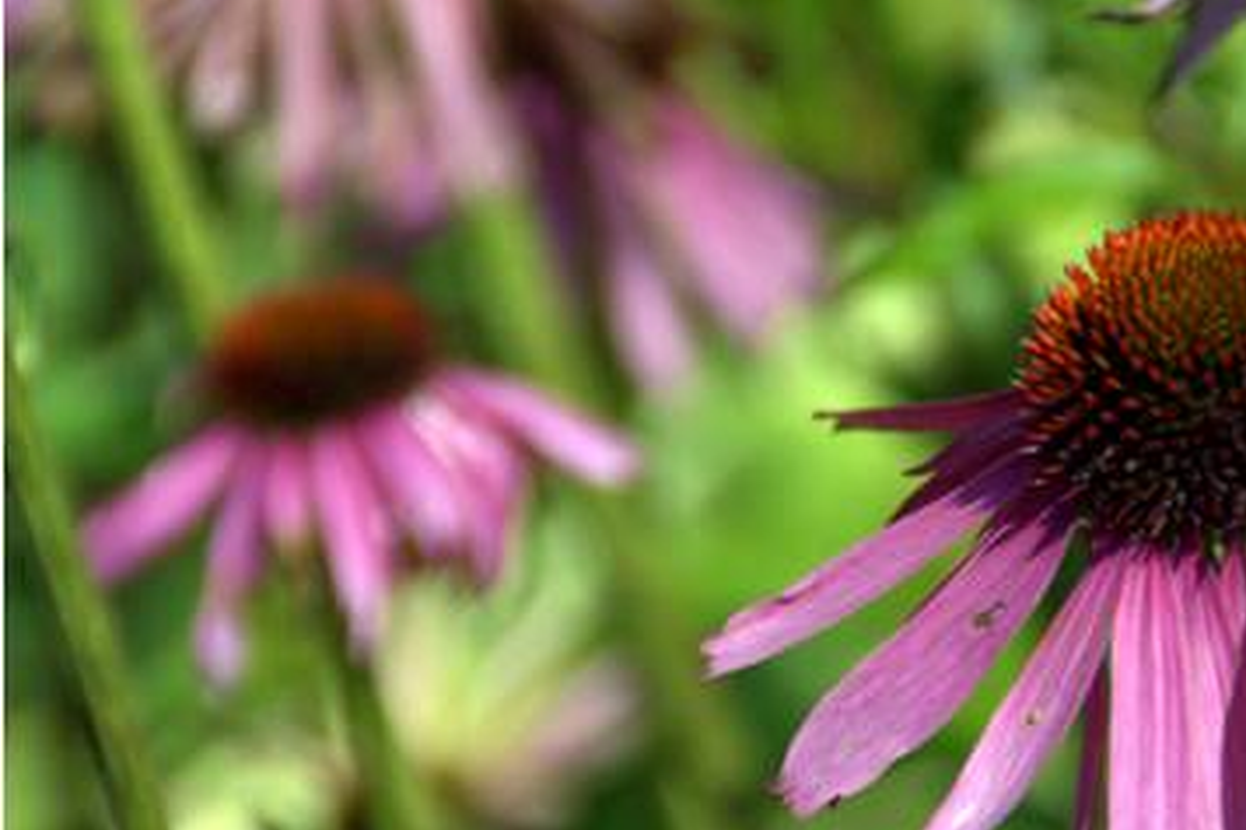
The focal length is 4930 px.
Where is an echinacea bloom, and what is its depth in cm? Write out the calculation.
Position in the image: (344, 460)
Endpoints: (85, 523), (624, 439)
Size in the image = sqrt((624 - 85)**2 + (523 - 439)**2) = 546 px
Real size ~ 7.7 cm
Distance from the camera = focal length * real size / size in the image = 4930 * 7.7 / 546 = 69.5 cm
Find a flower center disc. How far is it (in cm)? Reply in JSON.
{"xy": [1198, 379], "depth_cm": 46.7}
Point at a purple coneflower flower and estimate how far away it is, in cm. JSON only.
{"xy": [1198, 586], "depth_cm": 44.1}
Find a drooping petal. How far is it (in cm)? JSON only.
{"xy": [1226, 772], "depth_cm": 42.2}
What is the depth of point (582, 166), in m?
0.91
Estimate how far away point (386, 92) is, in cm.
76.4
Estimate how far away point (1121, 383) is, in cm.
46.3
